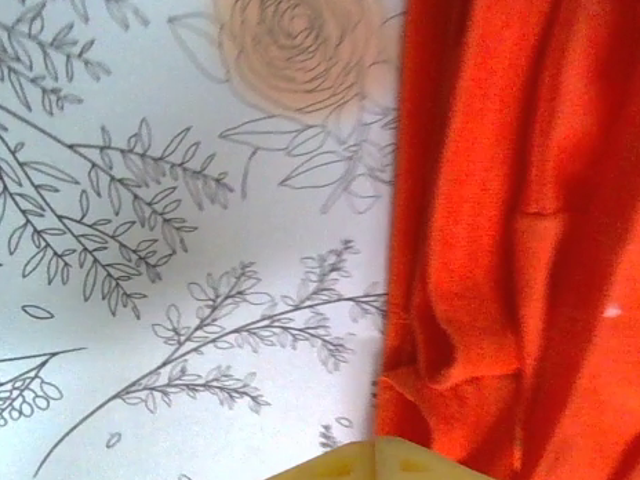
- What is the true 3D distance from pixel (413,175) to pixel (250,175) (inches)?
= 1.6
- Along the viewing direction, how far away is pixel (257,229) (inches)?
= 5.1
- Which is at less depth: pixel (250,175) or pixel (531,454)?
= pixel (250,175)
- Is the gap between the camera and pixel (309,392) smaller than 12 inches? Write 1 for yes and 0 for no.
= 1
